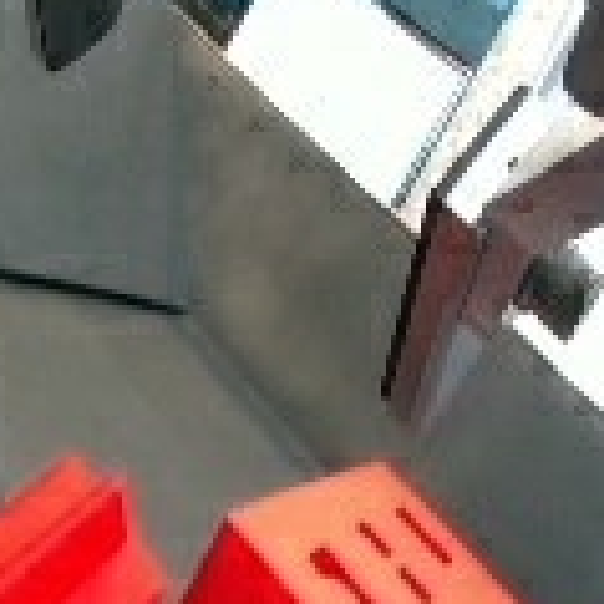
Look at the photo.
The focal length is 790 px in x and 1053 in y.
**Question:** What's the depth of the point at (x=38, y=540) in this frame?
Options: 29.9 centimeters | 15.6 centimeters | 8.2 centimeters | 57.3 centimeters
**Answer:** 15.6 centimeters

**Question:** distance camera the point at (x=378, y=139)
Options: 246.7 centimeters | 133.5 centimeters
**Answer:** 246.7 centimeters

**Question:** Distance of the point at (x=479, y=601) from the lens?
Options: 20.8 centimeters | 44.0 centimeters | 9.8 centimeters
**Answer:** 44.0 centimeters

